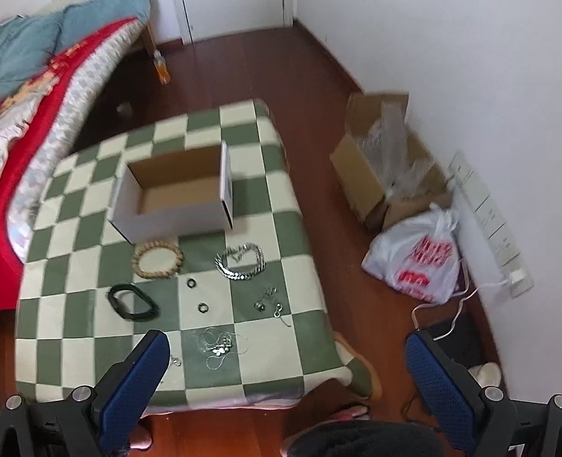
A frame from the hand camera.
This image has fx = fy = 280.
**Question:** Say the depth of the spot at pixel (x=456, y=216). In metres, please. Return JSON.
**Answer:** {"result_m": 0.721}

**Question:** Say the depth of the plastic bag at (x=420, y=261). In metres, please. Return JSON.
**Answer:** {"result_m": 0.686}

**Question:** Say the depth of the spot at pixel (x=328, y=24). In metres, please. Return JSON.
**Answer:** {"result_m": 1.413}

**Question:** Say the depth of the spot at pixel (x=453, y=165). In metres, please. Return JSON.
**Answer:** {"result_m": 0.752}

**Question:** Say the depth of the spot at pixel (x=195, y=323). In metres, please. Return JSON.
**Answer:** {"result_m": 0.356}

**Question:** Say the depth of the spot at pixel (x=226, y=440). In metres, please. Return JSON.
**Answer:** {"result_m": 0.608}

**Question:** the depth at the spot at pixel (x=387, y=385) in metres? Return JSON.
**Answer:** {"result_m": 0.671}

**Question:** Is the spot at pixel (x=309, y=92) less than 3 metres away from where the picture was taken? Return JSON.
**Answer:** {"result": true}

